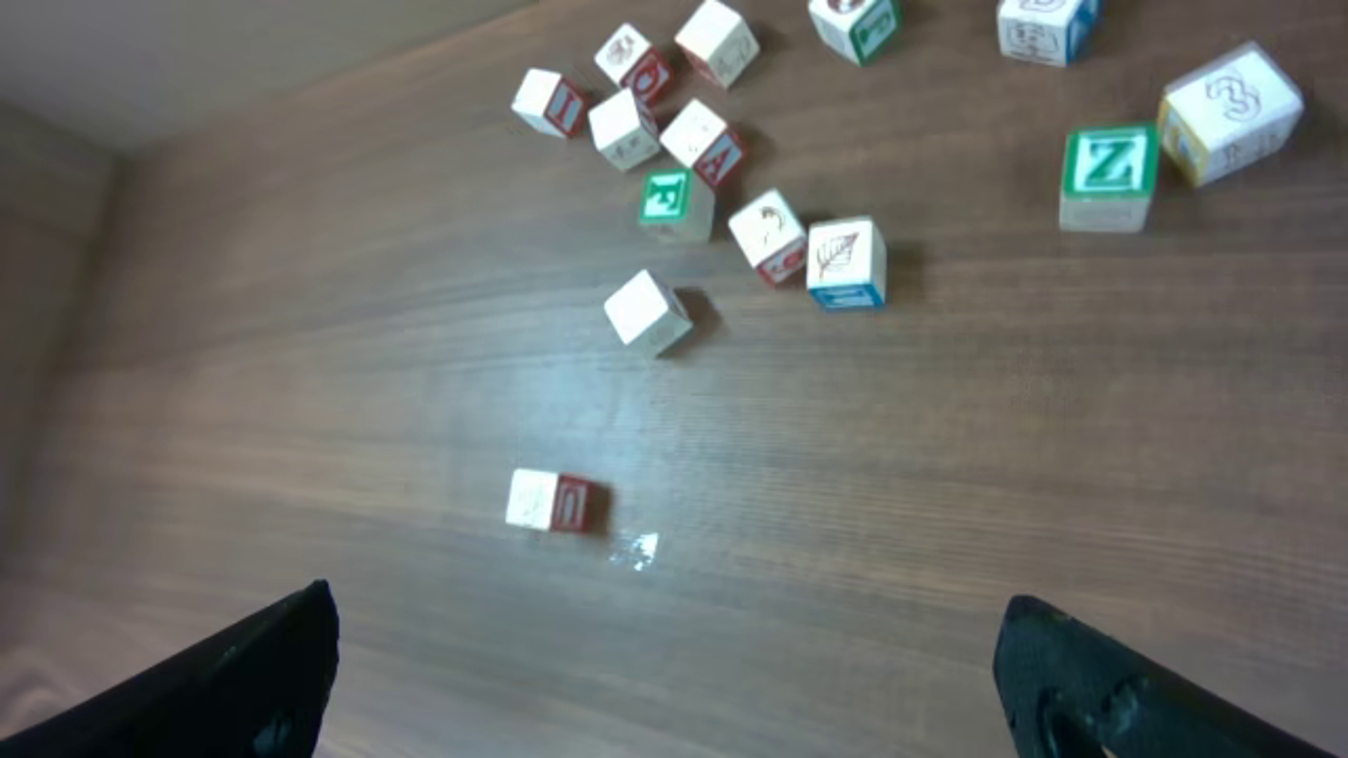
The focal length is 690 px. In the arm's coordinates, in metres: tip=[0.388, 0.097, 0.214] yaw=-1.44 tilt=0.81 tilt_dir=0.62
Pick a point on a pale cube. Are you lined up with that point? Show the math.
Pale cube: at (1233, 106)
Going straight down, the gripper lands at: (904, 588)
Error right in the picture ≈ 0.135 m
Error up in the picture ≈ 0.174 m
Picture right, in the arm's axes = (cos(yaw), sin(yaw)) = (cos(-1.44), sin(-1.44)) = (0.130, -0.991)
Picture up, in the arm's axes = (-sin(yaw), cos(yaw)) = (0.991, 0.130)
Move = error right · picture right + error up · picture up = 0.135 · (0.130, -0.991) + 0.174 · (0.991, 0.130) = (0.190, -0.111) m
New position = tip + move = (0.388, 0.097) + (0.190, -0.111) = (0.578, -0.014) m
Distance to move = √(0.190² + (-0.111)²) = 0.220 m
Lined up (within 0.02 m)? 0.220 ≥ 0.02, so no
